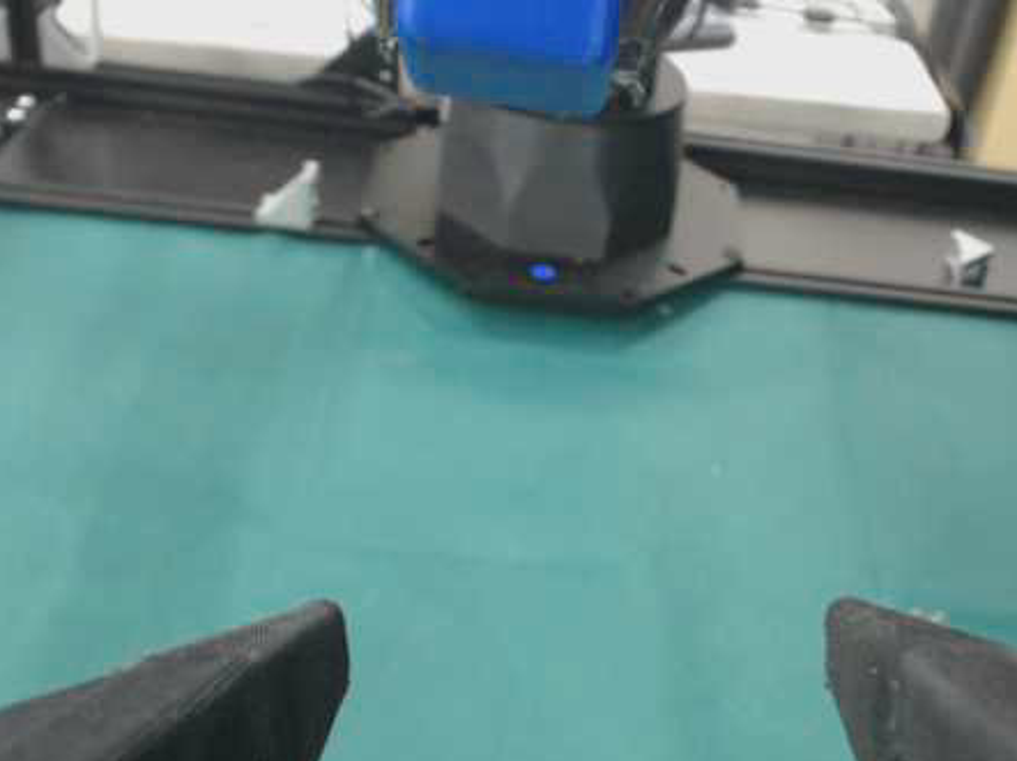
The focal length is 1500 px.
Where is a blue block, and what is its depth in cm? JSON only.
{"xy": [534, 56], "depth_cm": 29.4}
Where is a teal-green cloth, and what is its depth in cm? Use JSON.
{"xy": [585, 529], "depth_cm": 60.8}
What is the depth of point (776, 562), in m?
0.61
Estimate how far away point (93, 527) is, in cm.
55.9
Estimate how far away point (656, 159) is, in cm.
70.6
